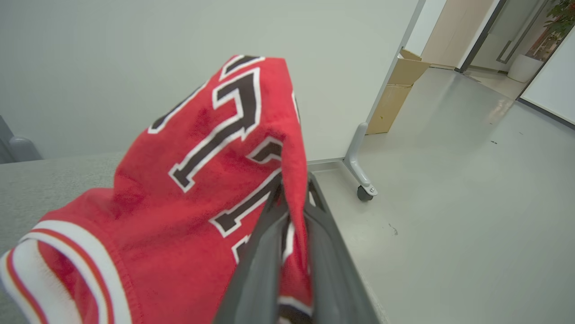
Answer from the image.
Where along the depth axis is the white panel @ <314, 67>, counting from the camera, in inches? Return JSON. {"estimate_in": 23.8}
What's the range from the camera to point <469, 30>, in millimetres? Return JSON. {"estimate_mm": 2812}
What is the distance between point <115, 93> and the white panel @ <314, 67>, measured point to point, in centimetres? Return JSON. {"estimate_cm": 48.6}
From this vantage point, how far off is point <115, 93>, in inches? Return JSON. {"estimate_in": 18.8}
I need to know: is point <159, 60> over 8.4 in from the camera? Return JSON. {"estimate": true}
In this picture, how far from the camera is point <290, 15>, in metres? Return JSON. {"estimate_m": 0.498}
